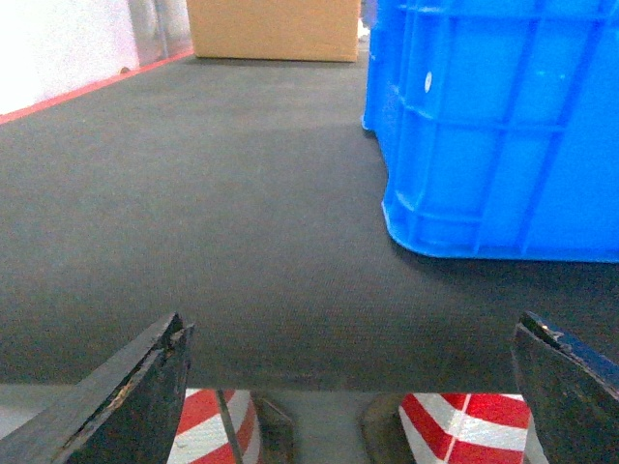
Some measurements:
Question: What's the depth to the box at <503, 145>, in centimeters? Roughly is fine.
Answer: 21 cm

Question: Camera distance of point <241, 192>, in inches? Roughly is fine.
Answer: 13 in

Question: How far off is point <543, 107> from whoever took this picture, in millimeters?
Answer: 198 mm

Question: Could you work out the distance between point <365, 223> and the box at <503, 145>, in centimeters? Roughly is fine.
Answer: 11 cm

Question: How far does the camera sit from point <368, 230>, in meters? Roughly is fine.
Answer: 0.28 m

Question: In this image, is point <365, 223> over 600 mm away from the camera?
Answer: Nope

